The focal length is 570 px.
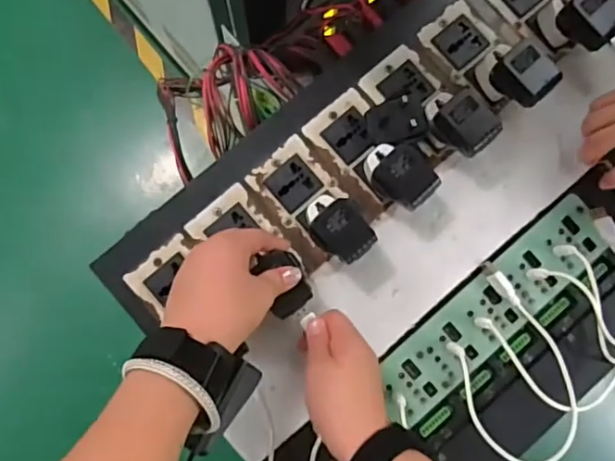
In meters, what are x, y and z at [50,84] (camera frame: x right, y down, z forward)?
(-0.667, -0.379, 1.470)

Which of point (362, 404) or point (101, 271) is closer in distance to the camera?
point (362, 404)

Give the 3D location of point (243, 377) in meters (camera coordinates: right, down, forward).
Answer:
(-0.047, 0.107, 0.411)

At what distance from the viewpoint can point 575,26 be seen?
50.0cm

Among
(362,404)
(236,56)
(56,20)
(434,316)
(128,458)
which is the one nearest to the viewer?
(128,458)

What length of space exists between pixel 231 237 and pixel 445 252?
0.663 ft

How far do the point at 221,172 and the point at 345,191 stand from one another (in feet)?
0.379

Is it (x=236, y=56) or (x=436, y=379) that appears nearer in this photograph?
(x=436, y=379)

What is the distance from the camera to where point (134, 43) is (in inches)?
54.83

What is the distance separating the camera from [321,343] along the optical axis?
0.445m

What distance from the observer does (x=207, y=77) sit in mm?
584

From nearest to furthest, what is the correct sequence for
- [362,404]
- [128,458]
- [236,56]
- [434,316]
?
[128,458] < [362,404] < [434,316] < [236,56]

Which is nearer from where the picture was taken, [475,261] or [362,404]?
[362,404]

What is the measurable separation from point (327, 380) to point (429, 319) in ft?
0.466

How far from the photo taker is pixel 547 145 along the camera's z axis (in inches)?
20.73

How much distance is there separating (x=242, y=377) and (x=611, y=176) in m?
0.362

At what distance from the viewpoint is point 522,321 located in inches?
20.14

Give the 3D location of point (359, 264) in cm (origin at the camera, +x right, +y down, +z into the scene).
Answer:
(4.7, 3.0, 50.5)

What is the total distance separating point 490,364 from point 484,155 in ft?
0.624

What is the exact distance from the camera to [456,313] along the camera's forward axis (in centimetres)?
51.8

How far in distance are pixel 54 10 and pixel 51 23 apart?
3.2cm

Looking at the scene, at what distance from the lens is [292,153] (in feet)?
1.720

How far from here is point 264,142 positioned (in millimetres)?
529
